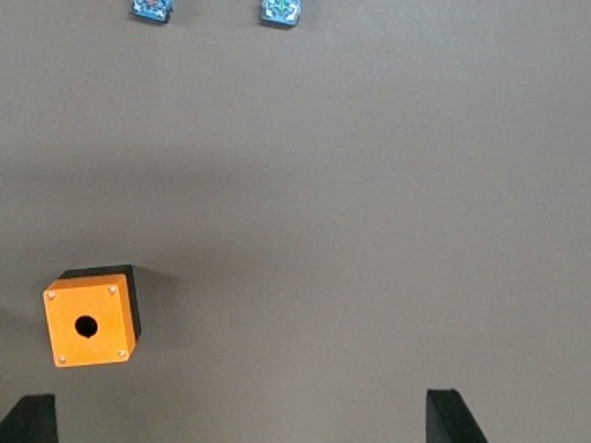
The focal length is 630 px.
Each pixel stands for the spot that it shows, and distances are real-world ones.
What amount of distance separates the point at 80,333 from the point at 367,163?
0.32 m

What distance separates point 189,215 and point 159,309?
106 mm

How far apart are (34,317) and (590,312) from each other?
0.59m

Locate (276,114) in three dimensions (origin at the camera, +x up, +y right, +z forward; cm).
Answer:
(10.7, -1.9, 61.8)

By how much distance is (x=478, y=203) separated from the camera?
647mm

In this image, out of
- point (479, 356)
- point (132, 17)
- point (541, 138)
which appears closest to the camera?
point (132, 17)

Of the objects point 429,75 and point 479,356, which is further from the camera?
point 479,356

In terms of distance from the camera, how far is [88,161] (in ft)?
2.04

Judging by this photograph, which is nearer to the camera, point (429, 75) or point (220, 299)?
point (429, 75)

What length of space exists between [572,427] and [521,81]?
1.265 feet

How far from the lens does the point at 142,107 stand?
612 millimetres

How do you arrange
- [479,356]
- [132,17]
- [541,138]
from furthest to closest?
[479,356]
[541,138]
[132,17]

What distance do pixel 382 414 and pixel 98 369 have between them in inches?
12.19

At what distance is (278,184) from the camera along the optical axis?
2.083 feet

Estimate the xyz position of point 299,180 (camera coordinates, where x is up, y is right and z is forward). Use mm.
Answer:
(42, 4, 635)

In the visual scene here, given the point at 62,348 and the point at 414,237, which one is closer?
the point at 62,348

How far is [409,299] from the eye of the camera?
0.67 metres

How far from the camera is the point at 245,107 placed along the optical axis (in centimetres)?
61.5

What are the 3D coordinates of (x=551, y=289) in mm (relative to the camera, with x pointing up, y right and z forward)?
(-71, 269, 672)

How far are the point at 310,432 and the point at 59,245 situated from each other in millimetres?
336

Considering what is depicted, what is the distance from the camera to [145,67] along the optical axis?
602 mm

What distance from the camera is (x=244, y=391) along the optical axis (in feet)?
2.26

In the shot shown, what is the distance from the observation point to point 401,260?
65.9cm
